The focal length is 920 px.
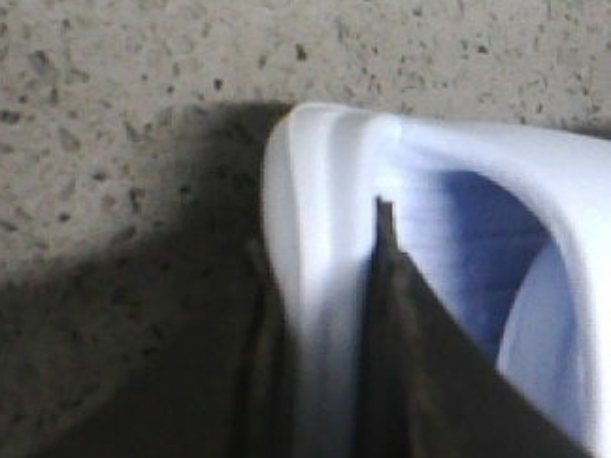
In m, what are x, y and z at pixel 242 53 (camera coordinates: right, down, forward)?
(-0.010, -0.029, 0.150)

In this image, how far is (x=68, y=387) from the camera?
0.13m

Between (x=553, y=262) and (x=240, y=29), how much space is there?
0.228 feet

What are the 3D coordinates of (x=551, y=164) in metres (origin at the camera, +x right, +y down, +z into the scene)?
(0.043, -0.011, 0.161)

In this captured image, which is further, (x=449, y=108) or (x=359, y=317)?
(x=449, y=108)

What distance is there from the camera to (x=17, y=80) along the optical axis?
0.13m

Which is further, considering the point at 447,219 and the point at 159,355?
the point at 447,219

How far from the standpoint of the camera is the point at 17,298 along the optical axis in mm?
123

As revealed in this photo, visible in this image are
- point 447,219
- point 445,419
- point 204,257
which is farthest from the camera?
point 447,219

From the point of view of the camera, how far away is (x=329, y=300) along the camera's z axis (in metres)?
0.12

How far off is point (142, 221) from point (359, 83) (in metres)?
0.05

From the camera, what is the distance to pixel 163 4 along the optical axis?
142 mm

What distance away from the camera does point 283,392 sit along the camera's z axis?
4.35 inches

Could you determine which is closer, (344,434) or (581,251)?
(344,434)

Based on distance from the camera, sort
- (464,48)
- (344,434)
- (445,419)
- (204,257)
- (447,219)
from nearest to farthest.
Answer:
(445,419), (344,434), (204,257), (447,219), (464,48)

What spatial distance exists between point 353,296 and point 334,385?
0.44 inches

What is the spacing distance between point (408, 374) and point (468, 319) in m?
0.08

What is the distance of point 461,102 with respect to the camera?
0.601 ft

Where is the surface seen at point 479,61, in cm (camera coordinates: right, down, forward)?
(3.6, -3.5, 18.9)

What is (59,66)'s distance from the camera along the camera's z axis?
130mm

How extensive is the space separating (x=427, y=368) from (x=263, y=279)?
0.097 ft

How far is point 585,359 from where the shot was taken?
0.16m

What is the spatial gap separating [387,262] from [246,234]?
37 millimetres
